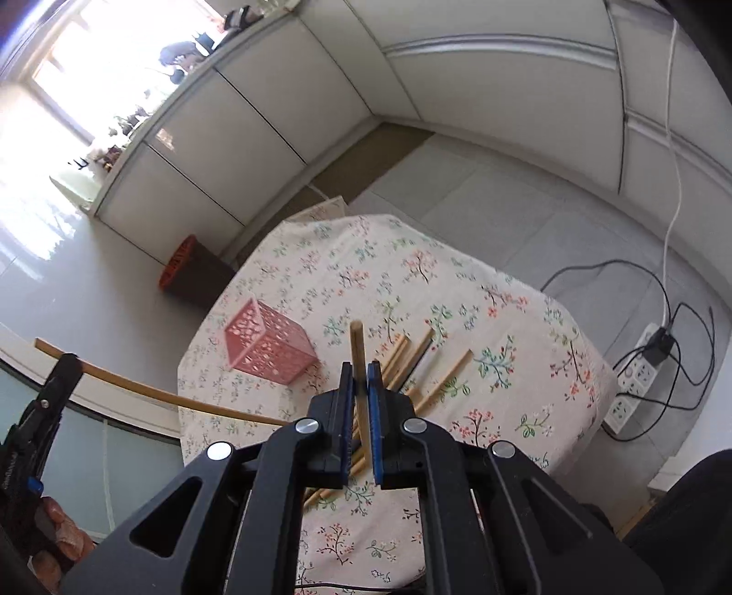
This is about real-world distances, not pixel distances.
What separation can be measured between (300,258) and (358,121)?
97.6 cm

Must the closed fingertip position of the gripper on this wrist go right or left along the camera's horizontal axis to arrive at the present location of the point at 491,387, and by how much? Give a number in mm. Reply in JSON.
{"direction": "right", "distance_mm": 124}

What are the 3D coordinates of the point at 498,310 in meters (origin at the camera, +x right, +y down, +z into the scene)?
(0.144, 0.008, 0.273)

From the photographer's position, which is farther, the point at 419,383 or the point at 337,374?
the point at 337,374

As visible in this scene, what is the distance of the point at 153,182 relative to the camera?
0.846 meters

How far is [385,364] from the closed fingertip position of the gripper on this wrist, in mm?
187

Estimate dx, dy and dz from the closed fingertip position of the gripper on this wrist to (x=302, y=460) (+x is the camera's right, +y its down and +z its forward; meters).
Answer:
(-0.017, 0.007, -0.061)

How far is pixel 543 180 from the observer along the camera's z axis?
591 millimetres

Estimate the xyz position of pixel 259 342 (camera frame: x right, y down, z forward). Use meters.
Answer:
(-0.114, 0.044, 0.301)

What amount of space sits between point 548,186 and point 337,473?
2.614 feet

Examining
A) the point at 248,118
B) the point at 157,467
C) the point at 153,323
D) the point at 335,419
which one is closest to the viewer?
the point at 335,419

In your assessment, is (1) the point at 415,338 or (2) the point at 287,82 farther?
(2) the point at 287,82

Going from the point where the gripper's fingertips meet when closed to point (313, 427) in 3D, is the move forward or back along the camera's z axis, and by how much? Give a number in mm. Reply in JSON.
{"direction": "back", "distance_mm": 53}

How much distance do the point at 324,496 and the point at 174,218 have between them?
1208 mm

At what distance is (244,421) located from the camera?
0.395 meters

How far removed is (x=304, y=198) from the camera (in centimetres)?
117.5

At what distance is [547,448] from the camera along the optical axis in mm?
186

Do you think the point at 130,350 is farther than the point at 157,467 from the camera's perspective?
Yes

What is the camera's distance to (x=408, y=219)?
2.571 ft

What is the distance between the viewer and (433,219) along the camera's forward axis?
0.735m

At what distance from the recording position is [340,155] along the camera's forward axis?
1200 millimetres

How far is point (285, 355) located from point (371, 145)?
108.9cm

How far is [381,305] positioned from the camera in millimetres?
360

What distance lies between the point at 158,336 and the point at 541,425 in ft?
3.488

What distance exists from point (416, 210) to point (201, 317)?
98.6 cm

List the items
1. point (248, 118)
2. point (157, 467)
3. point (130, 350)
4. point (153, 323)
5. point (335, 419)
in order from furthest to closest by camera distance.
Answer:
point (248, 118)
point (153, 323)
point (130, 350)
point (157, 467)
point (335, 419)

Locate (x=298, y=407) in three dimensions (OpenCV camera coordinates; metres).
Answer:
(-0.085, 0.140, 0.355)
